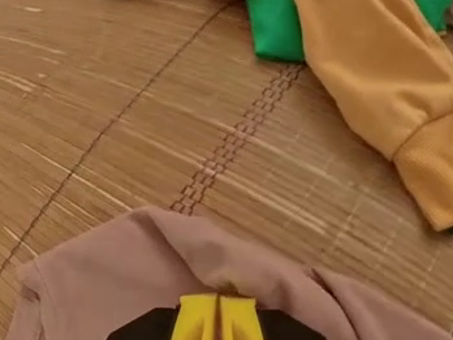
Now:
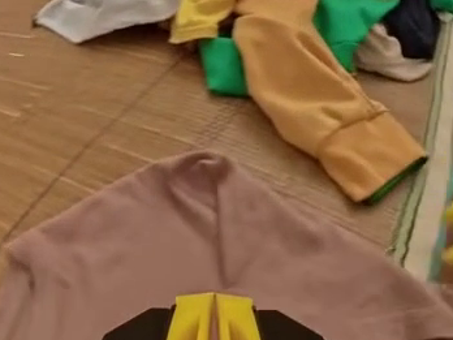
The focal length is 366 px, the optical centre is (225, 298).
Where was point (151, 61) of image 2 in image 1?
[186, 12]
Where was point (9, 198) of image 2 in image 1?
[19, 200]
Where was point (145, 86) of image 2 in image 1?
[177, 47]
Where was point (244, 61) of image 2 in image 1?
[300, 17]
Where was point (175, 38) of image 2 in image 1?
out of view
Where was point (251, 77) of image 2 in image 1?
[310, 41]
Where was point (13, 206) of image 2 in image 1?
[23, 211]
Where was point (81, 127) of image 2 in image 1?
[99, 104]
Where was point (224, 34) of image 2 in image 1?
out of view
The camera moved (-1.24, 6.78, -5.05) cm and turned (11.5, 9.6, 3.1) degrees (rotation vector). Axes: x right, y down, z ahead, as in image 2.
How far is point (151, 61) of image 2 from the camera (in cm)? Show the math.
In image 1: (186, 12)
Lens distortion: too large to triangulate
Depth by eye: about 34.7 cm
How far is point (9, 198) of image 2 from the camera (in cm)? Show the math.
In image 1: (19, 200)
Lens distortion: too large to triangulate
Depth by eye: about 27.1 cm
